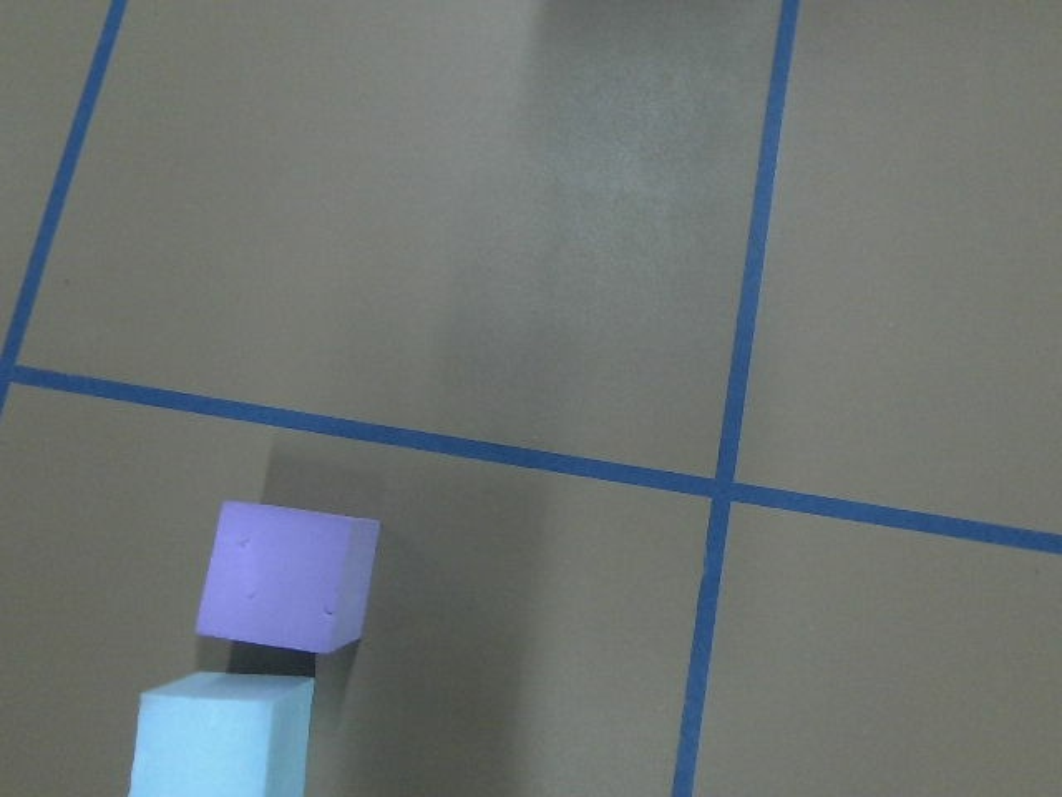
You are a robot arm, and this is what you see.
Width-wise, the purple block at [289, 573] comes in at 8 cm.
